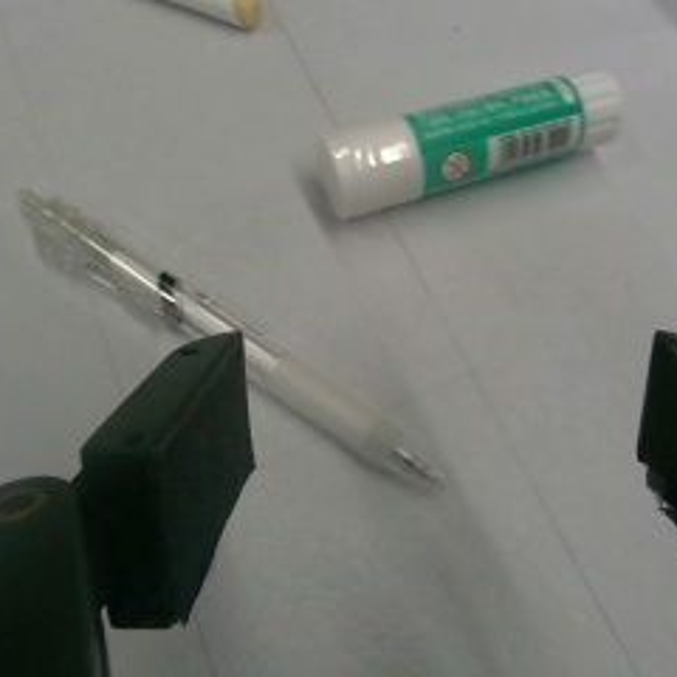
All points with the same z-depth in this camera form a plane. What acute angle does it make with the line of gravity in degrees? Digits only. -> 68
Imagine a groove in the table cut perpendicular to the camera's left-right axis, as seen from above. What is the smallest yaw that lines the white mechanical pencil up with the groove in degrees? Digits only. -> 55
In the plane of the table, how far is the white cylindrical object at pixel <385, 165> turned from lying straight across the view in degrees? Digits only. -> 19
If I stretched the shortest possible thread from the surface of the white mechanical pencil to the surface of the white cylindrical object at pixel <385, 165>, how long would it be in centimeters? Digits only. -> 4.1
